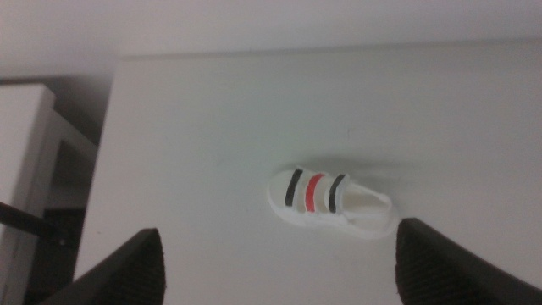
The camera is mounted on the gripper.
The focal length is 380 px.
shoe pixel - (330, 203)
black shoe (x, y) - No black shoe visible
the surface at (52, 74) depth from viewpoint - 533 millimetres
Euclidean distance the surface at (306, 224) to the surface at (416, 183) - 127 millimetres
